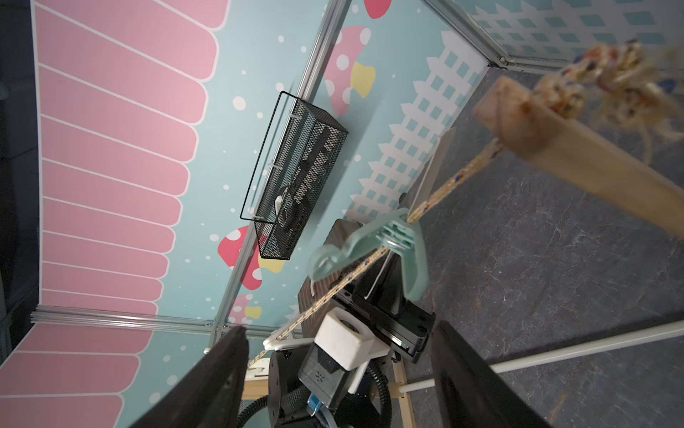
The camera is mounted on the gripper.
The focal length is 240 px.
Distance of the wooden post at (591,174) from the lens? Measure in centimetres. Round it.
7

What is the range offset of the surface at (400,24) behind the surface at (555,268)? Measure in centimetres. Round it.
17

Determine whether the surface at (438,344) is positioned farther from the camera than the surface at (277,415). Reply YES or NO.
NO

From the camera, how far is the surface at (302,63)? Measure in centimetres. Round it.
58

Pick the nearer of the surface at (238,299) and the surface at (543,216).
surface at (543,216)

